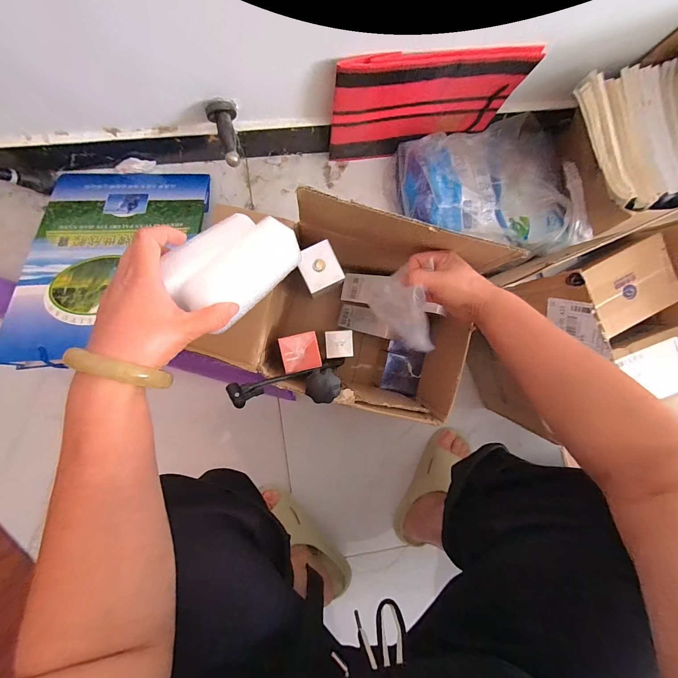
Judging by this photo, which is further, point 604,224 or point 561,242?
point 561,242

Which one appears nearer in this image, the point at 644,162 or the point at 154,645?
the point at 154,645

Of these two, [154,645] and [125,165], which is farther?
[125,165]

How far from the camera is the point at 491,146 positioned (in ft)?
1.92

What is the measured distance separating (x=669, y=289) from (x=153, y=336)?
61.2 cm

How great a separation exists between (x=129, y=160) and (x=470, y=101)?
22.30 inches

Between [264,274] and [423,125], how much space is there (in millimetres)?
435

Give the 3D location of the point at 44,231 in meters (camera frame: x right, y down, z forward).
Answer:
(-0.465, -0.169, 0.507)

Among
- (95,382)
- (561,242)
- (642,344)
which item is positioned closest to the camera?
(95,382)

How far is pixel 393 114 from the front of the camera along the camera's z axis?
0.51 meters

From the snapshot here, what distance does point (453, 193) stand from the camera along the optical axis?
544 millimetres

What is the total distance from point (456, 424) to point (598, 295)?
356mm

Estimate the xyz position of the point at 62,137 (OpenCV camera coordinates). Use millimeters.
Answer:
(-412, -301, 479)

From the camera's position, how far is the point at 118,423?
9.00 inches

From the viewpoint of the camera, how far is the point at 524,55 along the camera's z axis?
428mm

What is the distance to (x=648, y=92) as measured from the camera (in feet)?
1.50

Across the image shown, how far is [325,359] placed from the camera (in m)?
0.52

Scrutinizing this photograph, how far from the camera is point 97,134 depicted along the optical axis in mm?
487

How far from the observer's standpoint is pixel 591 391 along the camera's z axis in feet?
0.86

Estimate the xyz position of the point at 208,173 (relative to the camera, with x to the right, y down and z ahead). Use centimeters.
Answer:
(-23.7, -30.0, 58.1)

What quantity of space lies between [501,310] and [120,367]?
34.0 cm

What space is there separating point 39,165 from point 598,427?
0.83 meters

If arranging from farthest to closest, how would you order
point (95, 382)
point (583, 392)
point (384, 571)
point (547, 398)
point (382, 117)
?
point (384, 571) → point (382, 117) → point (547, 398) → point (583, 392) → point (95, 382)
